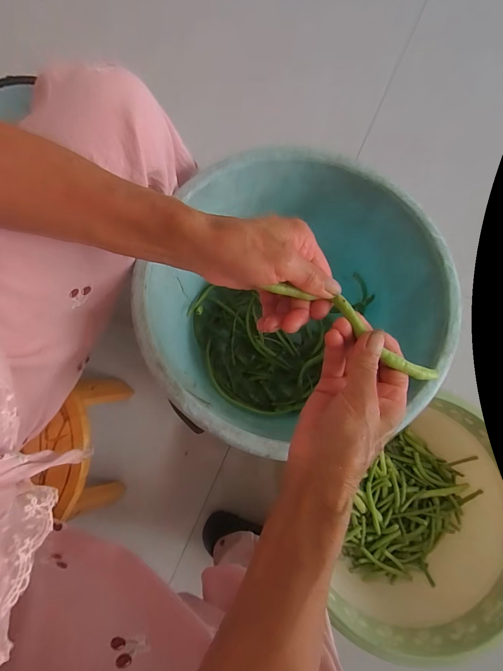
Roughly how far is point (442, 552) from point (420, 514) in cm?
7.5

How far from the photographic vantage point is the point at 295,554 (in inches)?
7.87

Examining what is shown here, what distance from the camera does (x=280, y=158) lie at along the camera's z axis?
15.71 inches

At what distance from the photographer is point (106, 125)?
263 mm

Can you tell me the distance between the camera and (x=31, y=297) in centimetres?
30.8

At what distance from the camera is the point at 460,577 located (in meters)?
0.524

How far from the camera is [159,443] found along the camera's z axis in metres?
0.628

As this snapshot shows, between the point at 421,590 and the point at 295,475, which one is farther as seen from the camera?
the point at 421,590

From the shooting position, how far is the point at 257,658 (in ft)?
0.574

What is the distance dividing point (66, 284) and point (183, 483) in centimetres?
42.2

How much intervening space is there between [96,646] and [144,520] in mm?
343

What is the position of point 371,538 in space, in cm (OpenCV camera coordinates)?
(19.8, 33.5, 56.3)

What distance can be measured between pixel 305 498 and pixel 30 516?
0.158 m

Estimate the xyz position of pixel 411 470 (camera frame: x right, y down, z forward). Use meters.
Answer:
(0.273, 0.231, 0.583)

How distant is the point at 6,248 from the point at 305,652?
1.129 feet

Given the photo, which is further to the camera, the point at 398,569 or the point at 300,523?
the point at 398,569

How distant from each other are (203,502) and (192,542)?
2.42 inches

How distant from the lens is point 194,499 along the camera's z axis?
595 millimetres

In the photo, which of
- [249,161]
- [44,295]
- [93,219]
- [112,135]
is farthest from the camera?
[249,161]

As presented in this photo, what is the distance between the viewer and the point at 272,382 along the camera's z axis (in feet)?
2.024

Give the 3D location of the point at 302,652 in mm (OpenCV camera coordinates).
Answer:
(27, 165, 178)

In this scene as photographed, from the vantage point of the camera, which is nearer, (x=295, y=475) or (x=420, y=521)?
(x=295, y=475)

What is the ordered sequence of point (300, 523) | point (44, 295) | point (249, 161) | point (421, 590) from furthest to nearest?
point (421, 590)
point (249, 161)
point (44, 295)
point (300, 523)
